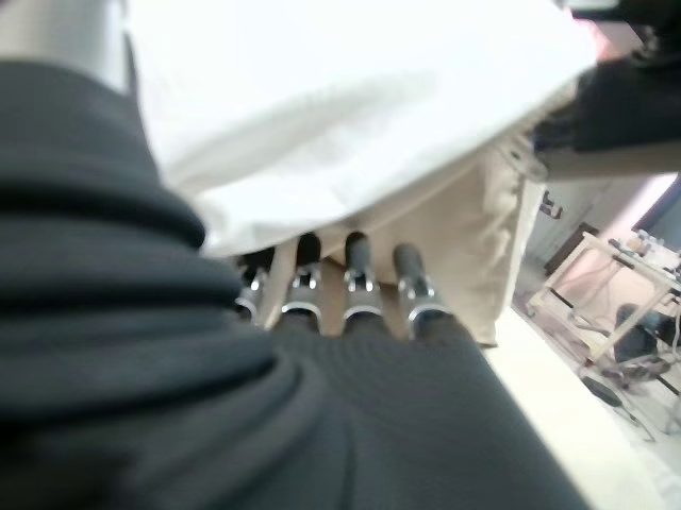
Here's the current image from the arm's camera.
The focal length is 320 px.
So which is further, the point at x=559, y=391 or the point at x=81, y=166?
point at x=559, y=391
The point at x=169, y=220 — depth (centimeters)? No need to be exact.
7
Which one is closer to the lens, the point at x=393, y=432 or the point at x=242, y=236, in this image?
point at x=393, y=432
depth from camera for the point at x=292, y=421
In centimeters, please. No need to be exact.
5
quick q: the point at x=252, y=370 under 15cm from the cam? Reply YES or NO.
YES
